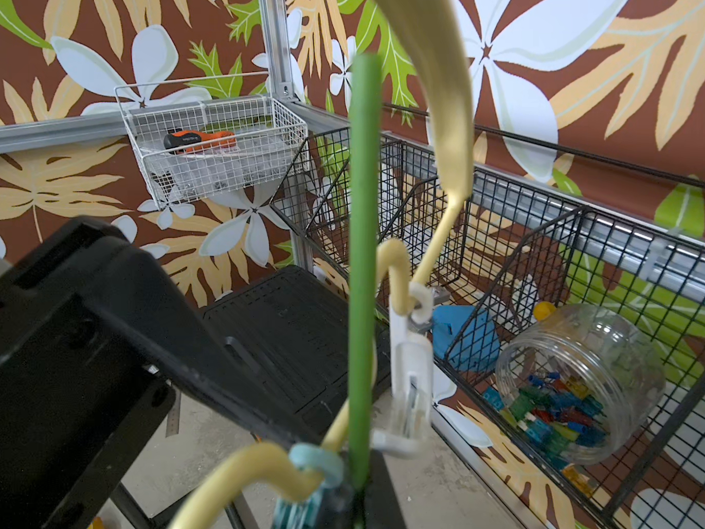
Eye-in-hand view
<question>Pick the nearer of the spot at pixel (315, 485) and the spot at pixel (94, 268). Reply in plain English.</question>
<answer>The spot at pixel (315, 485), it seems.</answer>
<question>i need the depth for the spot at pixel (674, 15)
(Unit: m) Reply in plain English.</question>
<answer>0.218 m, roughly.</answer>
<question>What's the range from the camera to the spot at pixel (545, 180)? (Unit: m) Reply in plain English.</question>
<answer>0.320 m or so.</answer>
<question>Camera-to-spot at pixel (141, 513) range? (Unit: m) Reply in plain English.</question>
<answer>Looks like 0.413 m.</answer>
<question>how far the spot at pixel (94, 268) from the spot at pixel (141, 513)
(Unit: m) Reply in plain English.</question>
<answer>It comes to 0.456 m.</answer>
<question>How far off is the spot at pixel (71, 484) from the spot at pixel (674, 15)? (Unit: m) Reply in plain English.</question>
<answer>About 0.373 m, straight-line.</answer>
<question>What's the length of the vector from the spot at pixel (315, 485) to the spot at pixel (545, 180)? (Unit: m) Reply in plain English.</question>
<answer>The distance is about 0.329 m.</answer>
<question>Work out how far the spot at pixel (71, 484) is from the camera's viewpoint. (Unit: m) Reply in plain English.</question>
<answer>About 0.106 m.</answer>
